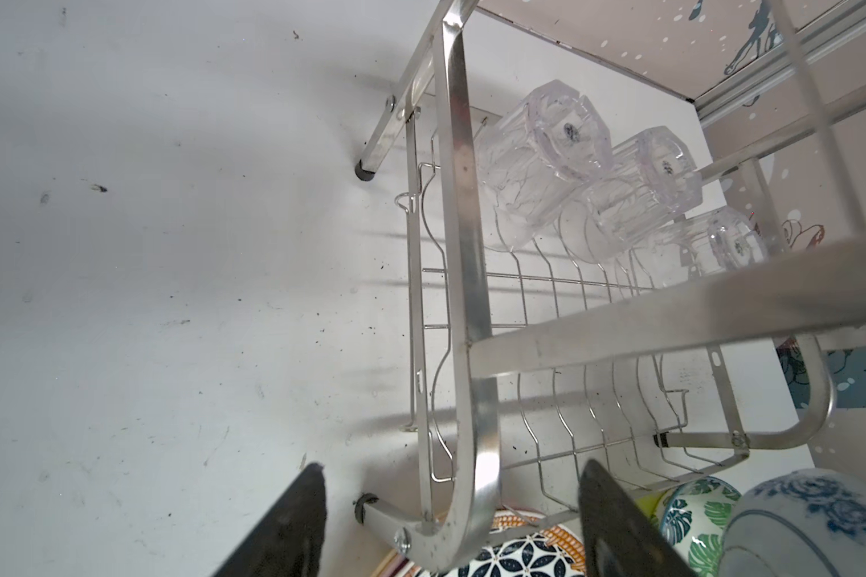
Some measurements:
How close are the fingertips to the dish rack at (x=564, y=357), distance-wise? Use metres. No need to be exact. 0.04 metres.
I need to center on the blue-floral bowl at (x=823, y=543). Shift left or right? I'd say right.
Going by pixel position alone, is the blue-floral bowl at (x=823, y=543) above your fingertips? No.
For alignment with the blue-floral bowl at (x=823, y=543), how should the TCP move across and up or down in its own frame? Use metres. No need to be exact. Shift 0.19 metres right and 0.12 metres down.
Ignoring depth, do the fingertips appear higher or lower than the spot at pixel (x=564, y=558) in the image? The fingertips are higher in the image.
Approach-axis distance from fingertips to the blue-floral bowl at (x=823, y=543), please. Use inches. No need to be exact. Roughly 2 inches ahead of the tips.
